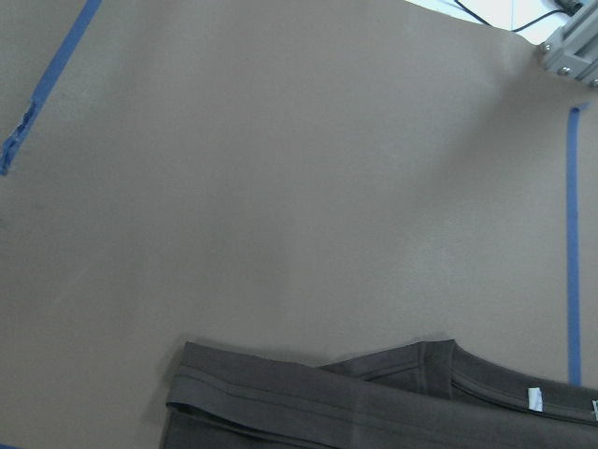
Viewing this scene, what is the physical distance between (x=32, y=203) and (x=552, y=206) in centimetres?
37.0

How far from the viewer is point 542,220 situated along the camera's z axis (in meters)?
0.334

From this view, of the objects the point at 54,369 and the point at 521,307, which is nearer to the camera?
the point at 54,369

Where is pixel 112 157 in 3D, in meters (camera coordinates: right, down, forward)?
(-0.123, -0.046, 0.286)

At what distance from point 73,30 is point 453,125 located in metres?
0.295

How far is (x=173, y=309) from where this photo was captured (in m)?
0.261

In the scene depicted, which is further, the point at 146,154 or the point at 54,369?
the point at 146,154

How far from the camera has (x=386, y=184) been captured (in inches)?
12.54

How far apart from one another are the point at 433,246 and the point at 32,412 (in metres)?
0.264

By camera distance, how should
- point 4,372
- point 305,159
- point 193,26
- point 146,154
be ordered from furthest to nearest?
point 193,26, point 305,159, point 146,154, point 4,372

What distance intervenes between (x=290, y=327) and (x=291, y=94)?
174mm

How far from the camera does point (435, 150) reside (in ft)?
1.106

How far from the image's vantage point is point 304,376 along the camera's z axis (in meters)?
0.260

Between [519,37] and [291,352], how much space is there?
34.6 centimetres

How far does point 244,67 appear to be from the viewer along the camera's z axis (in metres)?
0.330

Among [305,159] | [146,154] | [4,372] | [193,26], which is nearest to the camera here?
[4,372]

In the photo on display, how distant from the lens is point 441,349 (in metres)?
0.282

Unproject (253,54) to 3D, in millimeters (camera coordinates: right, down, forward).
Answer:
(-35, -133, 336)

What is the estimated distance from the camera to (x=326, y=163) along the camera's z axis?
315 millimetres

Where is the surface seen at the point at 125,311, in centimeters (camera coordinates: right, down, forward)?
(-10.2, 4.9, 25.6)

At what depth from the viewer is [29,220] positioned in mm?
263

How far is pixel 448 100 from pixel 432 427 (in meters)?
0.247

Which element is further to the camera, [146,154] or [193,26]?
[193,26]
